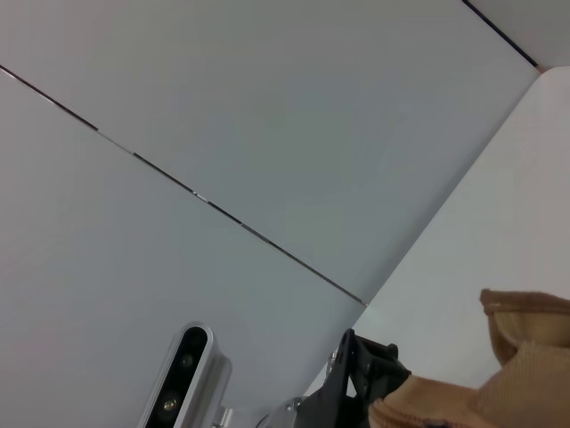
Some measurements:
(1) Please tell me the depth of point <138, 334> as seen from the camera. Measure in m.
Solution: Roughly 0.731 m from the viewpoint.
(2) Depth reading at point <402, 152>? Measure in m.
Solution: About 0.740 m.
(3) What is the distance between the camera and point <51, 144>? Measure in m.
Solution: I'd estimate 0.658 m.
